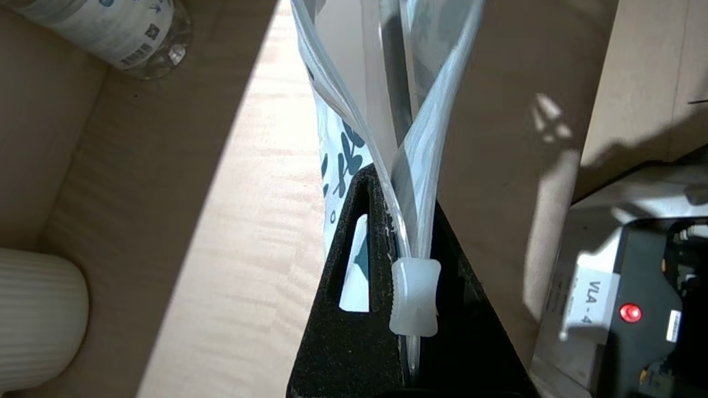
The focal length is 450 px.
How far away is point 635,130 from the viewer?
2.970ft

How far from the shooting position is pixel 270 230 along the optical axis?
26.9 cm

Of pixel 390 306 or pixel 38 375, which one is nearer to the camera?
pixel 390 306

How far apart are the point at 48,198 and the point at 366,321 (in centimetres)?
36.6

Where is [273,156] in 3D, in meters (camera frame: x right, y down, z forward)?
(-0.050, -0.027, 0.281)

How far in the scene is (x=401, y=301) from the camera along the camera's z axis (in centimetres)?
7.6

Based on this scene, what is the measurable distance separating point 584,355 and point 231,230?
1.861 feet

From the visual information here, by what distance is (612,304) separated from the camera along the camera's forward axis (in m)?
0.63

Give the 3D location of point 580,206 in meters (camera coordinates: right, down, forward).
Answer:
(0.342, 0.012, 0.671)

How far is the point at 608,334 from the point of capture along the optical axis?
0.62 meters

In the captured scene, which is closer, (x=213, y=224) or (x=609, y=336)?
(x=213, y=224)

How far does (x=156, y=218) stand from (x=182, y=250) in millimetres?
35

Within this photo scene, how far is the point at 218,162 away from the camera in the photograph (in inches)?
11.71

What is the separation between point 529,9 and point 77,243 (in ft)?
1.13

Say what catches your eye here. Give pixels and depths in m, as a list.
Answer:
- white slider (414, 296): 0.076 m

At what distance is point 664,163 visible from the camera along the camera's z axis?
66.0 cm

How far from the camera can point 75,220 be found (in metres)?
0.34

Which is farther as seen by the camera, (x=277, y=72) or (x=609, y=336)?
(x=609, y=336)
